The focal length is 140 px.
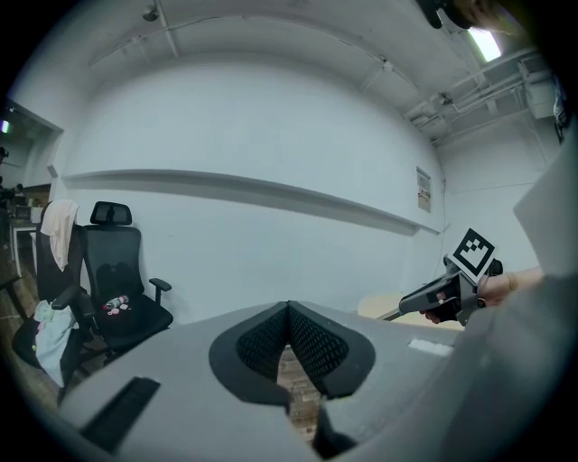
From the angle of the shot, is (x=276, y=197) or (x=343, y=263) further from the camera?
(x=343, y=263)

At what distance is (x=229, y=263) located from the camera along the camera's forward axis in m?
1.013

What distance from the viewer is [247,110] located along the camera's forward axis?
0.827 meters

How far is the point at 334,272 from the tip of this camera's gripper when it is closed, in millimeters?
1235

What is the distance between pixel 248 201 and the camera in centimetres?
102.4

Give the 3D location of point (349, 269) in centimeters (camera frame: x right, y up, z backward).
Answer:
(61.1, -37.1, -125.7)

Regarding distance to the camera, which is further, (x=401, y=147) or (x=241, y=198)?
(x=401, y=147)

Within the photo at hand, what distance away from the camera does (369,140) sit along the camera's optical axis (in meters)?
1.083

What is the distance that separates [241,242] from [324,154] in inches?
37.66

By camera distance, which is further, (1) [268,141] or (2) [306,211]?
(2) [306,211]

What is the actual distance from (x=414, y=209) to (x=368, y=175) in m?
0.851

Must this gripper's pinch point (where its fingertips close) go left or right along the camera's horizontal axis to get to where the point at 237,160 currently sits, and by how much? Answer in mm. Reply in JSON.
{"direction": "left", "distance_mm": 361}

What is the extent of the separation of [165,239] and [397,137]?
262.6 cm

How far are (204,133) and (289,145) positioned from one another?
25.31 inches

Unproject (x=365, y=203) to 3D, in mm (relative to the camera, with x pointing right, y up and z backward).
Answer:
(679, 251, -1095)

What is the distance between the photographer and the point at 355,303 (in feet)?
4.294

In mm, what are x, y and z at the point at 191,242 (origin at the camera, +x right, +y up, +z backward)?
(-761, -81, -939)

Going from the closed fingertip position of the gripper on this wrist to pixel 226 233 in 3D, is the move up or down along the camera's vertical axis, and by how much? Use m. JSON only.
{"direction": "up", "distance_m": 0.043}

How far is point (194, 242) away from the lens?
0.946 meters

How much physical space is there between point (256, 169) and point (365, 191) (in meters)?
0.926

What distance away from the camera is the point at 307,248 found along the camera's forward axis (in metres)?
1.145

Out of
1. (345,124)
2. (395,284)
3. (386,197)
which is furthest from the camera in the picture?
(395,284)

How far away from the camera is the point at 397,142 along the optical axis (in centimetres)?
118.4

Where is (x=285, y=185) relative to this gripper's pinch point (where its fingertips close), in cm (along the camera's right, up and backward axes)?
(-2.4, 39.2, -85.1)

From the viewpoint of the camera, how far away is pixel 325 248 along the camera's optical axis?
1.183 metres

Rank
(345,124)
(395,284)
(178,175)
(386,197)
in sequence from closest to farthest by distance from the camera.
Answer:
(178,175) → (345,124) → (386,197) → (395,284)

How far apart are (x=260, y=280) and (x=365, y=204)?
1.108m
